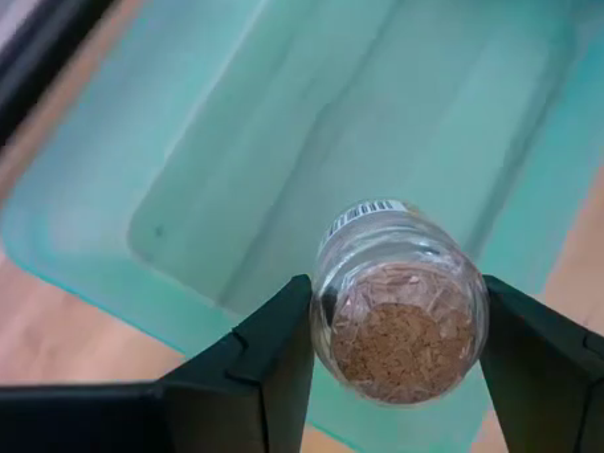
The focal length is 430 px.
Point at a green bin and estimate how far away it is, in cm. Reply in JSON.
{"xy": [249, 149], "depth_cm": 22.5}
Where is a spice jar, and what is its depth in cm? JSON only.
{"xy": [398, 305], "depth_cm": 8.1}
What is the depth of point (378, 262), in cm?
8.5
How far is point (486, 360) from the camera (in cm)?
9.3
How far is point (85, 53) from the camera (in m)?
0.226
